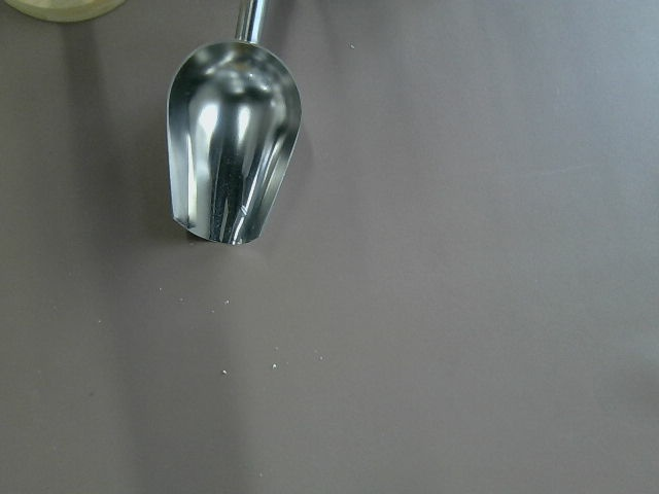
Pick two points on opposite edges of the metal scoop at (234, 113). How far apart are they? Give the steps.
Real size ≈ 14.5 cm
Opposite edges: (234, 41), (234, 243)
Size in pixels = 243 - 41 = 202 px
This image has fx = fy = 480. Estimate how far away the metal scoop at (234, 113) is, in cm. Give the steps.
Depth = focal length * real size / size in pixels = 480 * 14.5 / 202 = 34.5 cm
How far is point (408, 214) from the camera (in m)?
0.386
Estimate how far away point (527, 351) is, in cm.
38.7
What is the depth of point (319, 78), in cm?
38.5
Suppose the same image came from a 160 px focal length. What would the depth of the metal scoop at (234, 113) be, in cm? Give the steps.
Depth = focal length * real size / size in pixels = 160 * 14.5 / 202 = 11.5 cm
